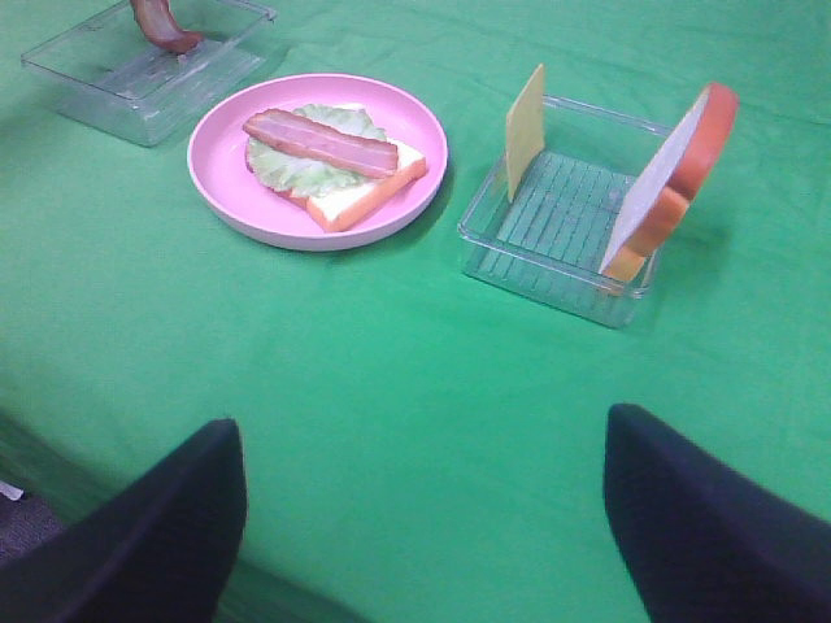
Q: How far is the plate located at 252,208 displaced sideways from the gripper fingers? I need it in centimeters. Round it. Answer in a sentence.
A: The left/right displacement of the plate located at 252,208 relative to the tool tip is 12 cm to the left.
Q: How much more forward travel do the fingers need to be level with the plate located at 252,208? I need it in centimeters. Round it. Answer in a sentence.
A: Counting only the direction the gripper points, the plate located at 252,208 is ahead of the jaw tips by 39 cm.
